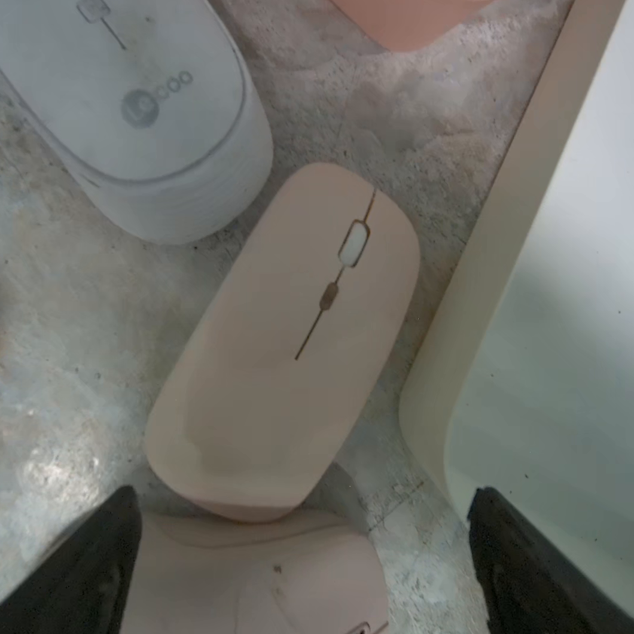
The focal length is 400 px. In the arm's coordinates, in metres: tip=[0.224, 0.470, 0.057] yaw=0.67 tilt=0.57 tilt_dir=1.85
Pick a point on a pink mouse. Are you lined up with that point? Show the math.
Pink mouse: at (256, 581)
Where the gripper would land: (277, 468)
Error right in the picture ≈ -0.007 m
Error up in the picture ≈ -0.025 m
Picture right, in the arm's axes = (cos(yaw), sin(yaw)) = (cos(0.67), sin(0.67)) = (0.784, 0.621)
Picture up, in the arm's axes = (-sin(yaw), cos(yaw)) = (-0.621, 0.784)
Move = error right × picture right + error up × picture up = -0.007 × (0.784, 0.621) + (-0.025) × (-0.621, 0.784) = (0.010, -0.024) m
Goal = tip + move = (0.224, 0.470) + (0.010, -0.024) = (0.234, 0.446) m
Length of the move = √(0.010² + (-0.024)²) = 0.026 m
Lined up (within 0.02 m)? 0.026 ≥ 0.02, so no
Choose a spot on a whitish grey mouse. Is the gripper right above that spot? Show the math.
Whitish grey mouse: at (120, 84)
Where the gripper would land: (277, 468)
Error right in the picture ≈ -0.045 m
Error up in the picture ≈ 0.097 m
Picture right, in the arm's axes = (cos(yaw), sin(yaw)) = (cos(0.67), sin(0.67)) = (0.784, 0.621)
Picture up, in the arm's axes = (-sin(yaw), cos(yaw)) = (-0.621, 0.784)
Move = error right × picture right + error up × picture up = -0.045 × (0.784, 0.621) + 0.097 × (-0.621, 0.784) = (-0.096, 0.048) m
Goal = tip + move = (0.224, 0.470) + (-0.096, 0.048) = (0.128, 0.518) m
Length of the move = √((-0.096)² + 0.048²) = 0.107 m
Lined up (within 0.02 m)? 0.107 ≥ 0.02, so no
